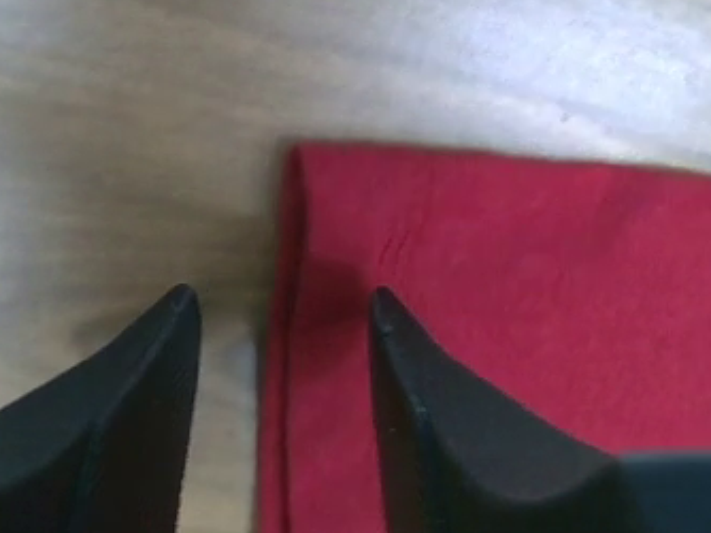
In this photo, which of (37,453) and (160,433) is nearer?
(37,453)

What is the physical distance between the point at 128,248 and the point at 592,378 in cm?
9.8

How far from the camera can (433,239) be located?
158 millimetres

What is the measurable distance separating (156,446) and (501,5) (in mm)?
94

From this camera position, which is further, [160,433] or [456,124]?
[456,124]

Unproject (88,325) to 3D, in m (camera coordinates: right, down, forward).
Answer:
(-0.048, 0.010, 0.149)

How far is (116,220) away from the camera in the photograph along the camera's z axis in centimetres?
14.3

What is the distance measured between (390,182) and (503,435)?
0.07 metres

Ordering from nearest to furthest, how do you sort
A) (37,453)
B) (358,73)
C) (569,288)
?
1. (37,453)
2. (358,73)
3. (569,288)

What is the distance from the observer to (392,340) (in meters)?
0.12

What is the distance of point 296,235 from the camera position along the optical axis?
151 millimetres

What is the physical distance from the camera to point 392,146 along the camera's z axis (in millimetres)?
150

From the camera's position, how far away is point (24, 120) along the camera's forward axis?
0.435 feet

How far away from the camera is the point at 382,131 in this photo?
0.15 meters

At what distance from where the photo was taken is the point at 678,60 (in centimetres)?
15.8

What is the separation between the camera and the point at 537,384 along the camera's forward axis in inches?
6.85

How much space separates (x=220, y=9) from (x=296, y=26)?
1.3cm

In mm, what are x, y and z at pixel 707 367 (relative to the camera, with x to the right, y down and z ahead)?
(75, 21, 183)

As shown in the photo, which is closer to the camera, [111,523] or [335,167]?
[111,523]

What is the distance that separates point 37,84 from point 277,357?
6.6 centimetres

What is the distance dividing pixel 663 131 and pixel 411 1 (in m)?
0.06

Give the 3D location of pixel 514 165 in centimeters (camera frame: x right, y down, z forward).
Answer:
(2.9, -1.9, 15.6)

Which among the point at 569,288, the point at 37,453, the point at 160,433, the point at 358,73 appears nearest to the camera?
the point at 37,453
